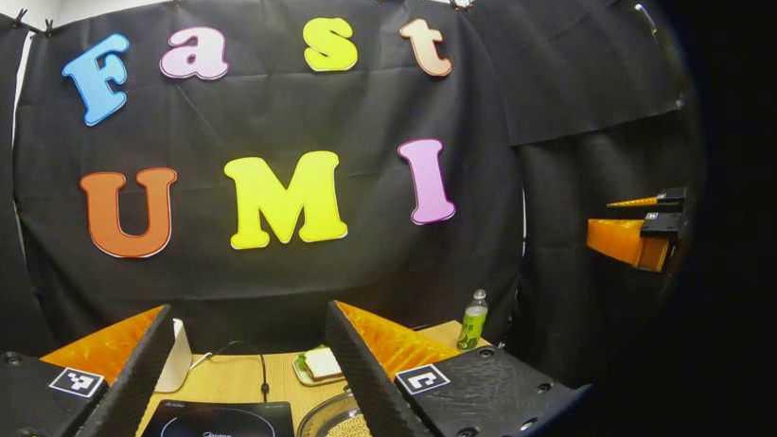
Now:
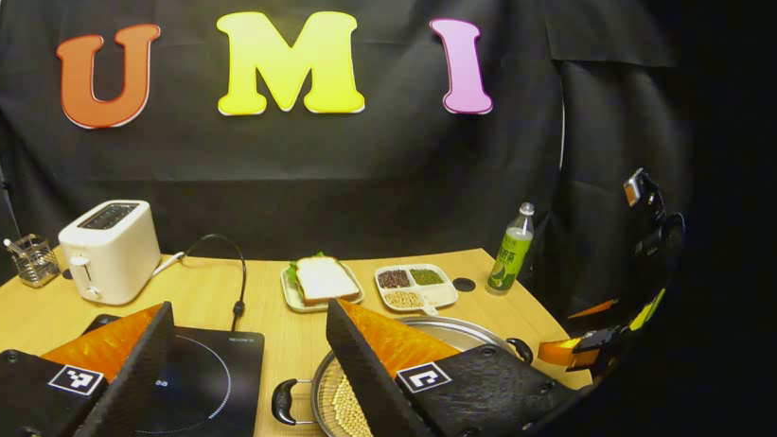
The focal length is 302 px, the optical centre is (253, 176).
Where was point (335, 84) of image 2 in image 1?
[323, 217]
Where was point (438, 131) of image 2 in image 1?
[409, 240]
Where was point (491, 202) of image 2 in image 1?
[459, 286]
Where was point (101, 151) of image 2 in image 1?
[131, 276]
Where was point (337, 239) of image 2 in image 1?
[333, 333]
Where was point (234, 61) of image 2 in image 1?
[241, 204]
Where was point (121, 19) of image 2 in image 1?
[139, 158]
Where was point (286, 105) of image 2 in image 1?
[285, 238]
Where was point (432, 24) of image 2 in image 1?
[400, 149]
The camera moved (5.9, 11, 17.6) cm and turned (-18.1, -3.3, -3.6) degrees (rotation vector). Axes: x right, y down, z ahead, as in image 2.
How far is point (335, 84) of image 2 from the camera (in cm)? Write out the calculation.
In image 1: (323, 217)
Lens distortion: too large to triangulate
Depth by eye ≈ 62.1 cm
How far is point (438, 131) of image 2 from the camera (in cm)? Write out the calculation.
In image 1: (409, 240)
Lens distortion: too large to triangulate
Depth by eye ≈ 61.0 cm
